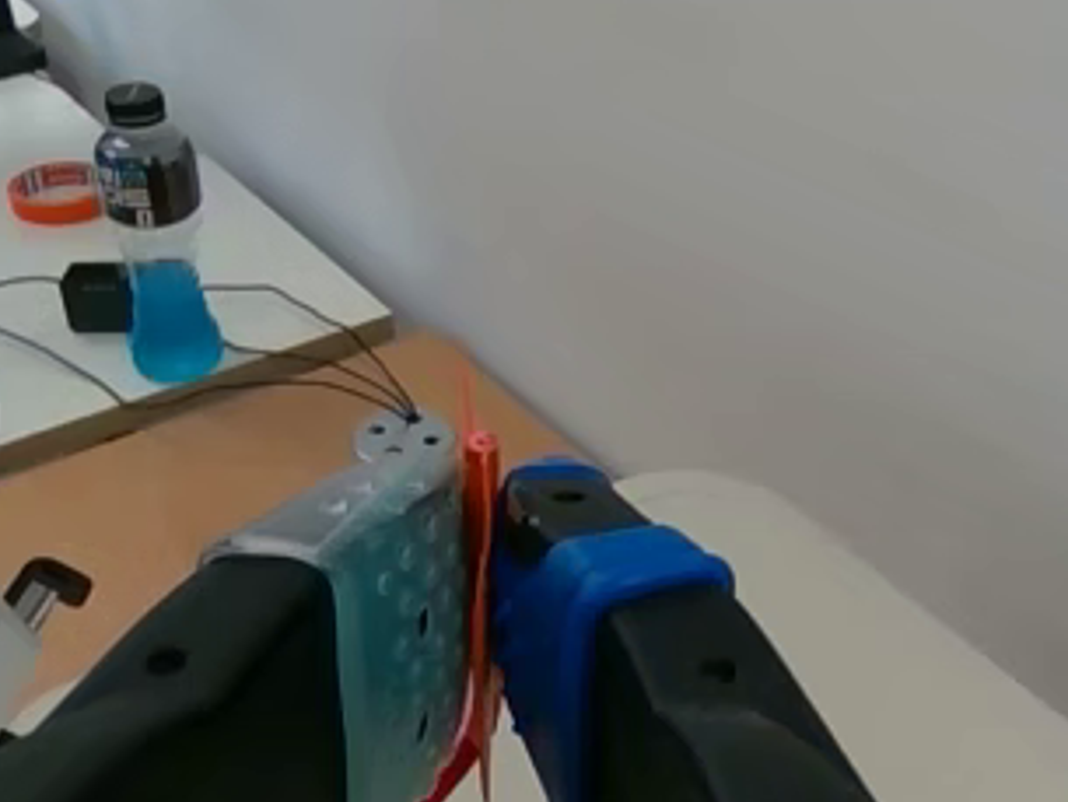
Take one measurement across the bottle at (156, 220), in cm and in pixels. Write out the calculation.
True span ~ 22.5 cm
Edge pixels: (130, 87), (187, 379)
Apparent span = sqrt((187 - 130)**2 + (379 - 87)**2) = 298 px
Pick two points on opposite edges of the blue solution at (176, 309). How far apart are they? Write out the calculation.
True span ~ 9.4 cm
Edge pixels: (176, 260), (176, 383)
Apparent span = 383 - 260 = 123 px
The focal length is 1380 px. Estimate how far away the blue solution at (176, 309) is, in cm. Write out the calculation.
Depth = focal length * true span / apparent span = 1380 * 9.4 / 123 = 105.5 cm
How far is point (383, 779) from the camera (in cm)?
11.4
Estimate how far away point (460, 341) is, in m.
1.116
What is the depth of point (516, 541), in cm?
11.9
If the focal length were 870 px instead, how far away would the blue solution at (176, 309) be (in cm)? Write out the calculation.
Depth = focal length * true span / apparent span = 870 * 9.4 / 123 = 66.5 cm
